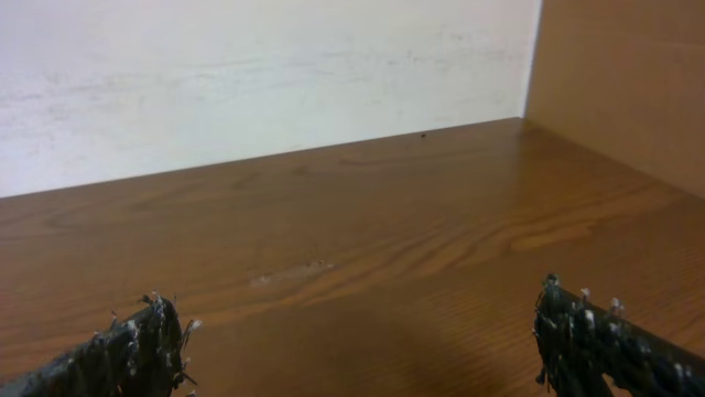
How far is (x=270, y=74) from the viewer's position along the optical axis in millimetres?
554

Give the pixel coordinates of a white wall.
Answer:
(277, 77)

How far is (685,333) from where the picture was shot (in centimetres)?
28.3

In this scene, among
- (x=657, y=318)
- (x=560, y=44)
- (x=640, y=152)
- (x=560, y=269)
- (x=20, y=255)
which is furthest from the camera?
(x=560, y=44)

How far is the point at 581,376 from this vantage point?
0.233ft

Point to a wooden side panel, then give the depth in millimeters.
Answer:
(617, 77), 524 millimeters

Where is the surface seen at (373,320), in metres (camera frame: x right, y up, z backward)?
(0.021, -0.106, -0.308)

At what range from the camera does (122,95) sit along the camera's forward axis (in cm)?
51.1

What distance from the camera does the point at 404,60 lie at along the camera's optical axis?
23.77 inches

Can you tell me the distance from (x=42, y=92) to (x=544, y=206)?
683 mm

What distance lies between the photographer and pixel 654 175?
500 mm

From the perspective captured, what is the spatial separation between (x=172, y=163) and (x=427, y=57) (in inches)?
18.16

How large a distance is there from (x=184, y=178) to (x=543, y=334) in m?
0.565

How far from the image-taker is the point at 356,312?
31.6 cm

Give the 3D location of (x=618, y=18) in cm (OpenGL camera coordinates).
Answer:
(38.4, 25.4, -50.5)

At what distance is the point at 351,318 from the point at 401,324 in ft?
0.141

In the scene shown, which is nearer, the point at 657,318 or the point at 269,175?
the point at 657,318

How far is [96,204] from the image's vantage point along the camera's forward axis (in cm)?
49.7

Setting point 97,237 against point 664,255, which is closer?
point 664,255
